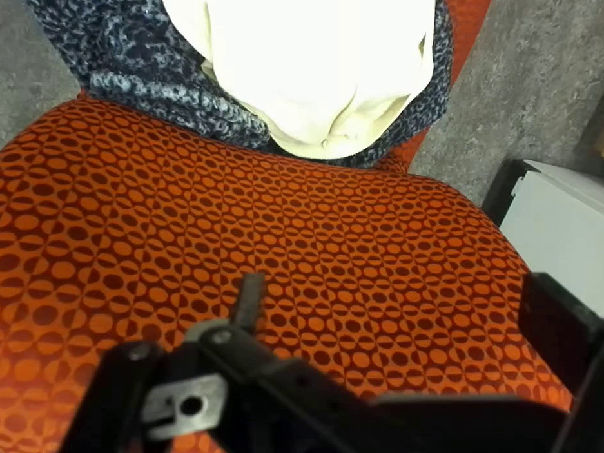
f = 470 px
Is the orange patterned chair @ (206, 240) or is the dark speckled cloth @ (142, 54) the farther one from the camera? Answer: the dark speckled cloth
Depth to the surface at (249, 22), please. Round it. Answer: around 18 inches
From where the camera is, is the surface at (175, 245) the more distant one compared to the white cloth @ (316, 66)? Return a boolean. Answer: false
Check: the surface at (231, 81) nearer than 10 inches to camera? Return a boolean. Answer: false
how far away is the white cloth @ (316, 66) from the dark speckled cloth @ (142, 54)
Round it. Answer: around 7 inches
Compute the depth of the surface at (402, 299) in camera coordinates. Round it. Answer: around 15 inches
